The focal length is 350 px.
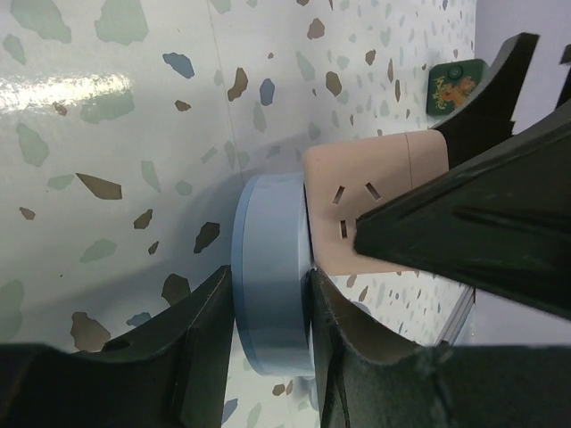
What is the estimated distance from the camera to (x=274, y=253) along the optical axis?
0.434ft

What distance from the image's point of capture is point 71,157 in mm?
127

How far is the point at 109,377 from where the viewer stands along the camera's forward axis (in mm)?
44

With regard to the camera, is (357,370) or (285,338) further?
(285,338)

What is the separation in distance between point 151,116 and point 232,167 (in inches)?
1.99

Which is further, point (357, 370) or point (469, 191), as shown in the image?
point (469, 191)

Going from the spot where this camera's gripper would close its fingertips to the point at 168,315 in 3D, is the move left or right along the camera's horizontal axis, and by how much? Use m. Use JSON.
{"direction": "left", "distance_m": 0.025}

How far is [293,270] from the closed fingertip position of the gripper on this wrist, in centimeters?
2.0

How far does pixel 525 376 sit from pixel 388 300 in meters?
0.362

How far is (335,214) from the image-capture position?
141 millimetres

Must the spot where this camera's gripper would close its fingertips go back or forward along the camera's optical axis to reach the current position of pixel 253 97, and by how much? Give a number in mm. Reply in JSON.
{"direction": "forward", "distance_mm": 44}

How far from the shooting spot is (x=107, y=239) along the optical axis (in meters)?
0.140

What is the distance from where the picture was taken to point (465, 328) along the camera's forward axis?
67.1 centimetres

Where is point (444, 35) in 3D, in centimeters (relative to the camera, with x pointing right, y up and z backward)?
(18.6, 22.1, -41.8)

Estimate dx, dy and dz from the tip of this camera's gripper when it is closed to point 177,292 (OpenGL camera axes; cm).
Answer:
(-4.7, -1.2, -2.0)

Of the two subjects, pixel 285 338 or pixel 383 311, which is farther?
pixel 383 311

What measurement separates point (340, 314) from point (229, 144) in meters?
0.120

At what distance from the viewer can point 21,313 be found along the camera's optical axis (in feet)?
0.394

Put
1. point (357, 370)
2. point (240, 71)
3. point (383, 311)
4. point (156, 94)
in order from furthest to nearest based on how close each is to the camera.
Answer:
point (383, 311) → point (240, 71) → point (156, 94) → point (357, 370)

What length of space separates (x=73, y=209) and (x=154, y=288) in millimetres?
50

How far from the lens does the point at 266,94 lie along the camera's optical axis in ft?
0.654

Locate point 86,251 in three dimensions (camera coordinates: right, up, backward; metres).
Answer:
(-0.080, -0.014, -0.135)

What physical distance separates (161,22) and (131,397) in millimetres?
149

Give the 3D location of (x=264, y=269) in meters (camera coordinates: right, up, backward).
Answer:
(-0.010, -0.020, -0.132)

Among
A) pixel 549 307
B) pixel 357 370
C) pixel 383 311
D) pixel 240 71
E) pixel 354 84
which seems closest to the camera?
pixel 357 370

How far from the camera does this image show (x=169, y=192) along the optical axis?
0.159m

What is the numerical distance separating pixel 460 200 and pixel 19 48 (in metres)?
0.154
